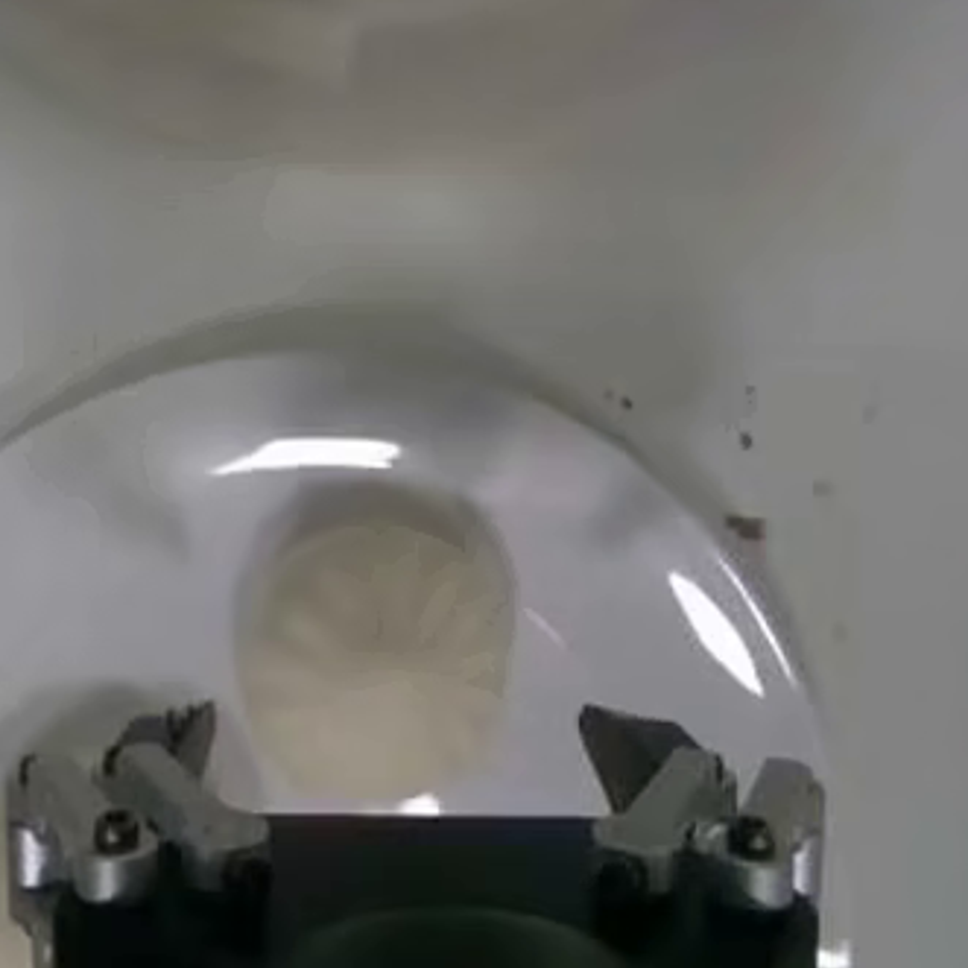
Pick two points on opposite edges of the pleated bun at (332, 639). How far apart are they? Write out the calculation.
True span ~ 8.6 cm
Edges: (236, 631), (510, 656)
Span in pixels = sqrt((510 - 236)**2 + (656 - 631)**2) = 275 px
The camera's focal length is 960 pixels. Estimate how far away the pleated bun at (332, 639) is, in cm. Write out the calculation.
Distance from the camera = focal length * true span / span in pixels = 960 * 8.6 / 275 = 30.0 cm
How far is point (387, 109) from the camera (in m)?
0.32
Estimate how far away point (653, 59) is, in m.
0.34
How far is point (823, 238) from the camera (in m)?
0.34
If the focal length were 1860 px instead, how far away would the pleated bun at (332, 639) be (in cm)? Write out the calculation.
Distance from the camera = focal length * true span / span in pixels = 1860 * 8.6 / 275 = 58.2 cm
